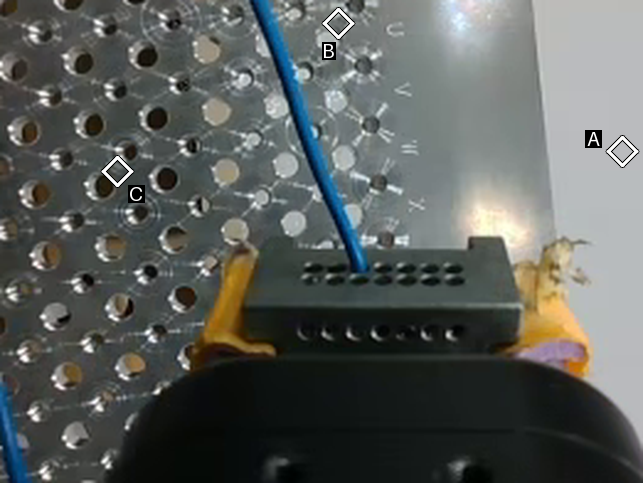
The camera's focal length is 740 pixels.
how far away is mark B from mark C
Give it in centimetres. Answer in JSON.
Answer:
{"value_cm": 8.7}
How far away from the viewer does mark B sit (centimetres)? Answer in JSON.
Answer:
{"value_cm": 24.5}
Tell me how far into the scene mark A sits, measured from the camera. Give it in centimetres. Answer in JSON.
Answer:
{"value_cm": 26.5}
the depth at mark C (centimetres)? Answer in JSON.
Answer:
{"value_cm": 24.5}
